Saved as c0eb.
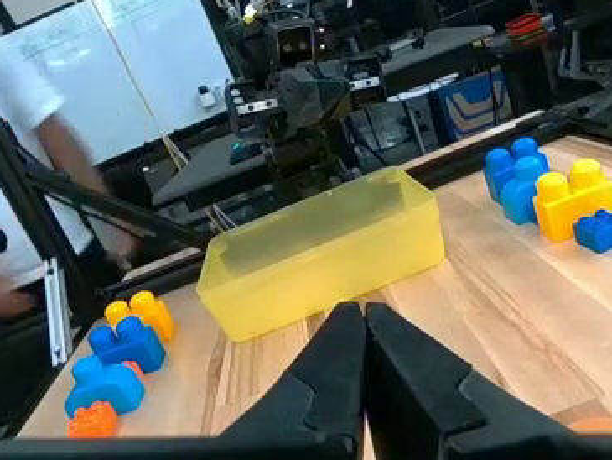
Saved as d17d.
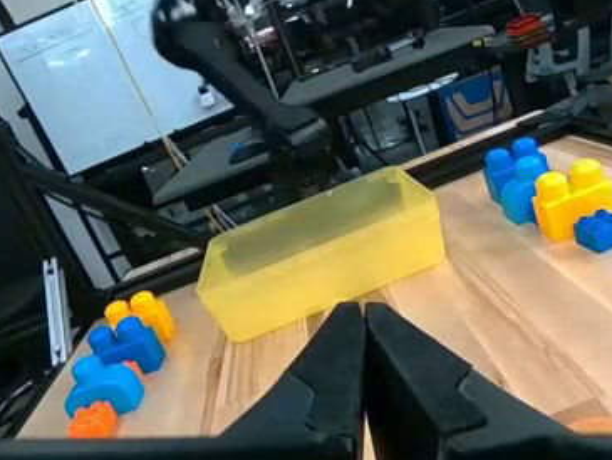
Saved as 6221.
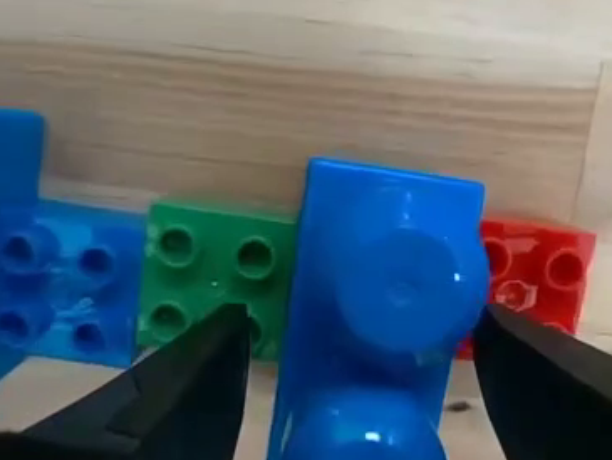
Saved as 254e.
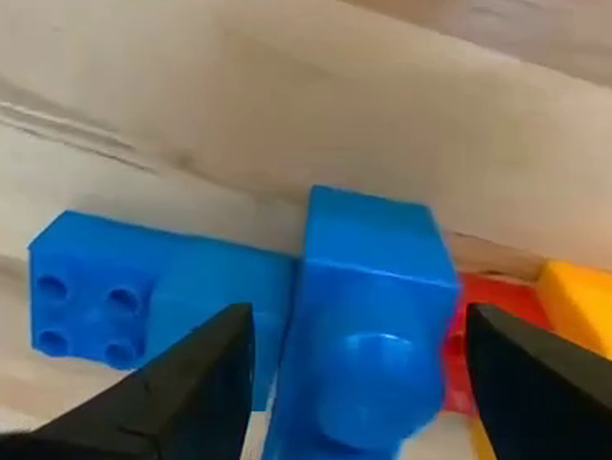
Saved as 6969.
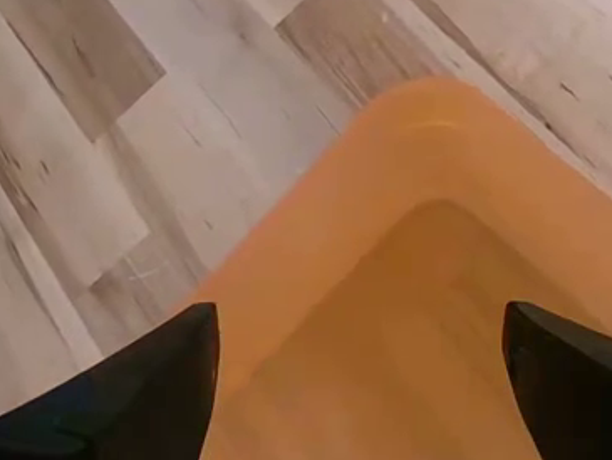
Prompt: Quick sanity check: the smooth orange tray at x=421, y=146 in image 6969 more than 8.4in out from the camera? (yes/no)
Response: no

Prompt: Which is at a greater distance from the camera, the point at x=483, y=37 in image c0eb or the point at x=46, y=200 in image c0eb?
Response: That would be the point at x=483, y=37 in image c0eb.

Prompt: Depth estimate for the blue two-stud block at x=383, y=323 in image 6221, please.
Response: That's 3.3in.

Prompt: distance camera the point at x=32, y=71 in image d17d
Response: About 112.1in.

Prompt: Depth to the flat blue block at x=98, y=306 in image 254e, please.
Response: Depth: 5.1in.

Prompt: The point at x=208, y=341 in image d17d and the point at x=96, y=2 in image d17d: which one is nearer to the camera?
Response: It's the point at x=208, y=341 in image d17d.

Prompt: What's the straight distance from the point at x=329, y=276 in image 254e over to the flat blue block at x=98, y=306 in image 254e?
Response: About 2.4in, straight-line.

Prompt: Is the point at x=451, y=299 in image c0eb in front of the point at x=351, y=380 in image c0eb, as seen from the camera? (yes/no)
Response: no

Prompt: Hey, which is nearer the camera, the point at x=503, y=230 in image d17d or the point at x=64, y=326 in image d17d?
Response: The closer one is the point at x=503, y=230 in image d17d.

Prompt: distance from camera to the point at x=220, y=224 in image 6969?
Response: I'd estimate 8.2in.

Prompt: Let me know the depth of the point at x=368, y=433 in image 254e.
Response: It's about 3.8in away.

